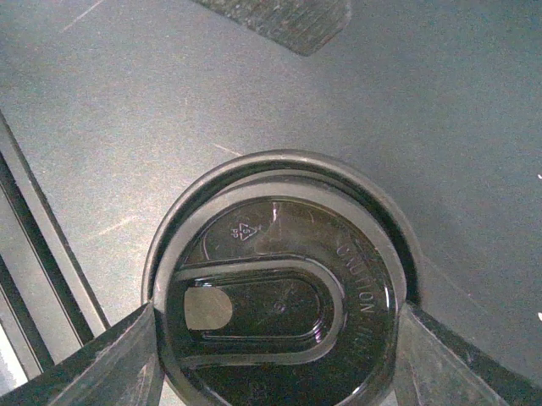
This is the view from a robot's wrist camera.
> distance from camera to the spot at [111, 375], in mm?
64 mm
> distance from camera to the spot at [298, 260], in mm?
82 mm
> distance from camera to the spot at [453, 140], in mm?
189 mm
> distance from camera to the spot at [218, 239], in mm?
84 mm
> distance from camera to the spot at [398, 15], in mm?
193 mm
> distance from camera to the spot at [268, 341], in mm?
85 mm
